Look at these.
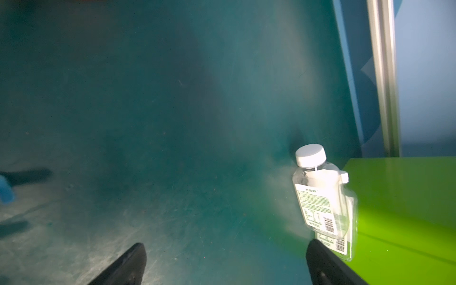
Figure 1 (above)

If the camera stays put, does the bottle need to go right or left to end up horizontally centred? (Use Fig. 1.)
left
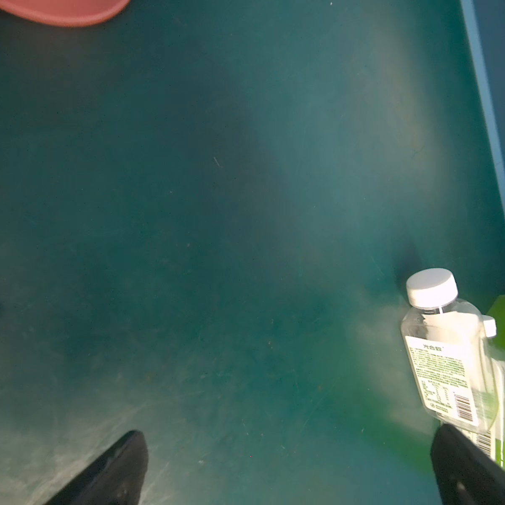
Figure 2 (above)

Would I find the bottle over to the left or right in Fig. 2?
right
